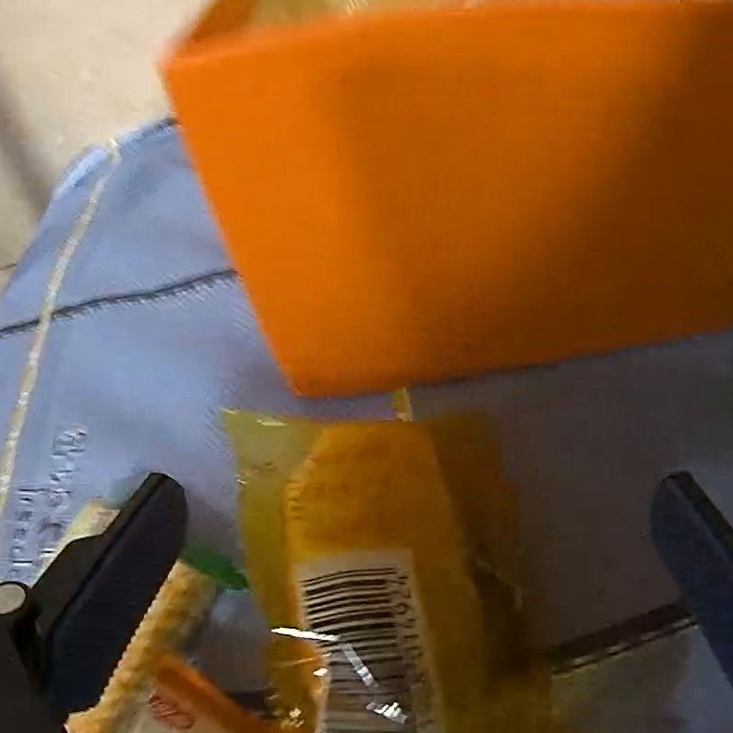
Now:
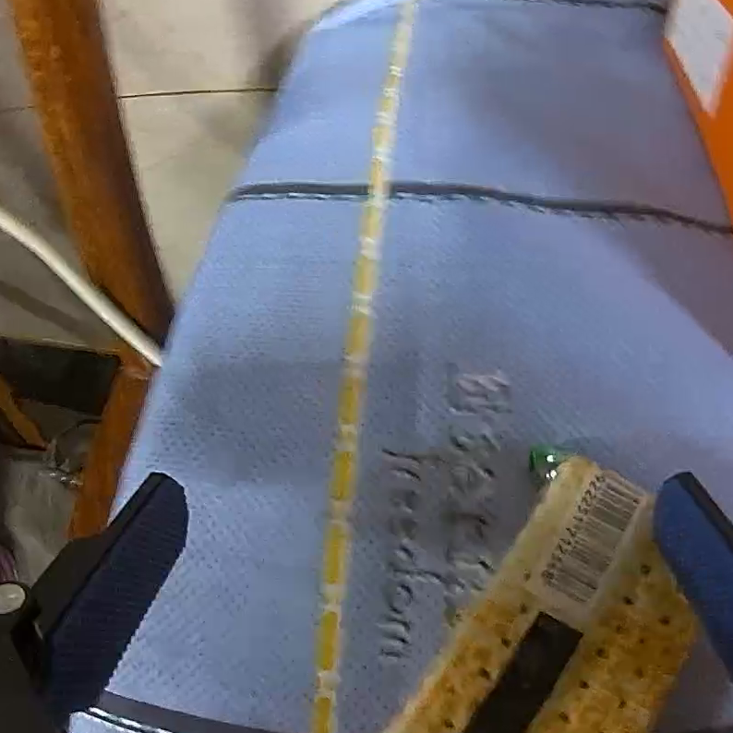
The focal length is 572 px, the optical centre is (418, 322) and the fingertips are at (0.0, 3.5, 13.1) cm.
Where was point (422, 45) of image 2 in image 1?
[111, 190]
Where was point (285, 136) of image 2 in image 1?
[12, 291]
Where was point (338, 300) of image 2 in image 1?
[11, 401]
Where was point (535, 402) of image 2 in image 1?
[101, 441]
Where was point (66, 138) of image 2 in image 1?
out of view
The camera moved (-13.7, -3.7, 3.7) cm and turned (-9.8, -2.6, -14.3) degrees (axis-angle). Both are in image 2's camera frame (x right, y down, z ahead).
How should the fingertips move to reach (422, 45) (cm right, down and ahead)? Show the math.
Same point in image 1: (111, 190)
Lens distortion: too large to triangulate
Depth by eye ≈ 23.9 cm
Right of the camera ≈ 0.2 cm
Down from the camera ≈ -12.6 cm
From the fingertips = (right, down, depth) − fingertips = (0.2, -12.6, 23.9) − (0.0, 3.5, 13.1) = (0.2, -16.1, 10.8) cm
Is that point where the fingertips would close? no
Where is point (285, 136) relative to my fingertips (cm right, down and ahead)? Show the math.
Same point in image 1: (12, 291)
Lens distortion: too large to triangulate
Depth by eye ≈ 20.6 cm
Right of the camera ≈ -5.1 cm
Down from the camera ≈ -7.1 cm
From the fingertips = (right, down, depth) − fingertips = (-5.1, -7.1, 20.6) − (0.0, 3.5, 13.1) = (-5.1, -10.6, 7.5) cm
Is that point where the fingertips would close? no
